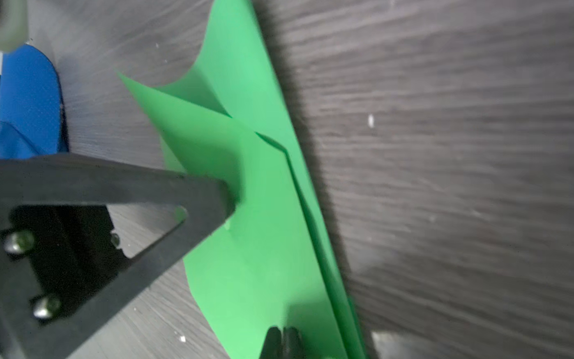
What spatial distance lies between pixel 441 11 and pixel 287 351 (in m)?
0.090

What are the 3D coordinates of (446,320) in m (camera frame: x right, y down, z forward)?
(0.039, 0.032, 0.066)

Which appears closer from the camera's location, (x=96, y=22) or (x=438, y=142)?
(x=438, y=142)

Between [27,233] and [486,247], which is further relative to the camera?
[27,233]

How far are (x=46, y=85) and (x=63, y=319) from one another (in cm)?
30.3

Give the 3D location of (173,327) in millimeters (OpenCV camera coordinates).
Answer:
(-69, 84, 167)

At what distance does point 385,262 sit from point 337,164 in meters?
0.029

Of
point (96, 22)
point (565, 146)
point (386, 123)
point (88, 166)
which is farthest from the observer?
point (96, 22)

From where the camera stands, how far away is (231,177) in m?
0.112

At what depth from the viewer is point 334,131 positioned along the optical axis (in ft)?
0.267

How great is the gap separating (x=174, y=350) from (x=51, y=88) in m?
0.287

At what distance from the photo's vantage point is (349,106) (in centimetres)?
7.7

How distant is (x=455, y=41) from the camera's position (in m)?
0.060

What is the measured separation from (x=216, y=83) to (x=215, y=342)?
0.114 metres

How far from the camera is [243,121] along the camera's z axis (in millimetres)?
102

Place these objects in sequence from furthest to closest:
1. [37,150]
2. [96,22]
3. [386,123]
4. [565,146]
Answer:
[37,150] → [96,22] → [386,123] → [565,146]

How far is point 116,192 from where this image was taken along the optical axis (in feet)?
0.304

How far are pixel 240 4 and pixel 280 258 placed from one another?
0.079m

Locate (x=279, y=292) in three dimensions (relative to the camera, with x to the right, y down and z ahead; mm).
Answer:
(-3, 38, 100)

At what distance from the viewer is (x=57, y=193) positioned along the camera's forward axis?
86mm

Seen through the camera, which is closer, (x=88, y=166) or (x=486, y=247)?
(x=486, y=247)

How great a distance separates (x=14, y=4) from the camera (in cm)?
10.5

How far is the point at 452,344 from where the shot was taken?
6.6cm
